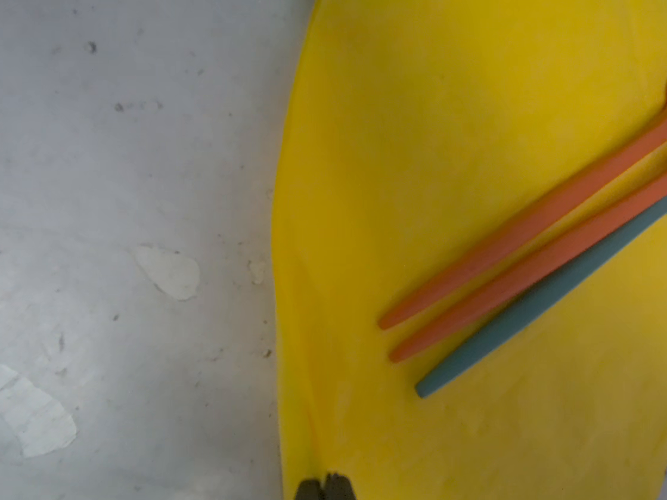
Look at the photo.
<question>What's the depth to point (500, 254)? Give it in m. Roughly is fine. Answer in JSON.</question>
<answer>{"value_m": 0.13}</answer>
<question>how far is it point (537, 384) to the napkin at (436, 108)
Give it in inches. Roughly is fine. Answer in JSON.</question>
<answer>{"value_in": 4}</answer>
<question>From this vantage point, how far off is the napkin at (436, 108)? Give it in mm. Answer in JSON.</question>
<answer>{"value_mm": 125}</answer>
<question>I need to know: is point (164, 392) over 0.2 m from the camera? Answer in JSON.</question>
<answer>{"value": false}</answer>
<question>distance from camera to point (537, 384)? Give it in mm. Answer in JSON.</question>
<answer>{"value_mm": 146}</answer>
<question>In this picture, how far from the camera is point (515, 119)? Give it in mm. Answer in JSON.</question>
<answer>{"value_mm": 134}</answer>
